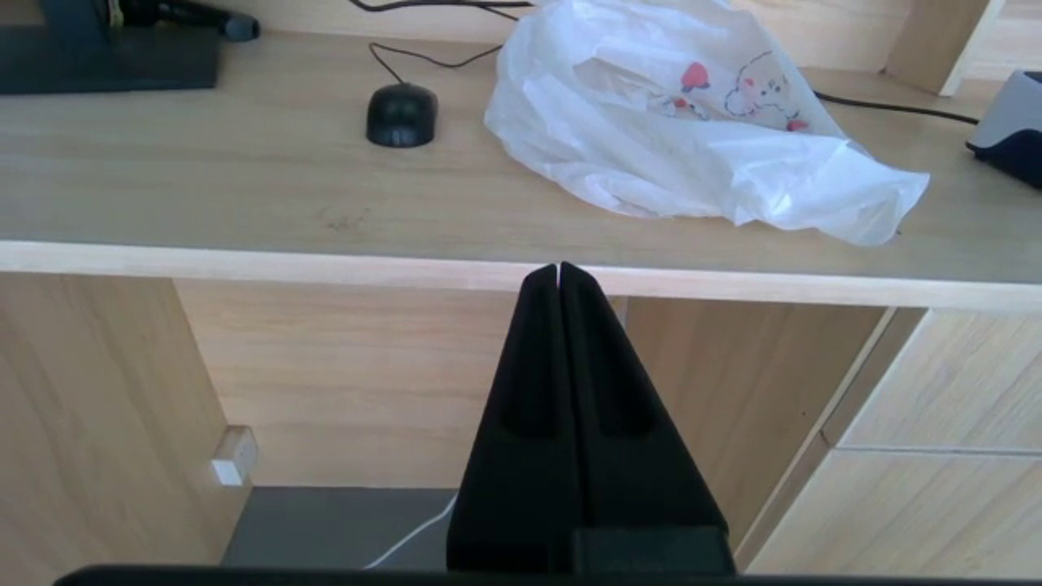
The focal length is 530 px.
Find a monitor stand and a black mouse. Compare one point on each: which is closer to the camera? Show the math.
Monitor stand: at (160, 57), depth ≈ 48.2 cm
Black mouse: at (402, 104), depth ≈ 38.7 cm
Depths: 38.7 < 48.2
Closer: black mouse
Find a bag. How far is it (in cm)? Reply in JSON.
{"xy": [713, 147], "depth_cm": 24.4}
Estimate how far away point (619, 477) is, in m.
0.065
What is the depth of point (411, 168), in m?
0.358
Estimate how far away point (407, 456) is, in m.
1.110
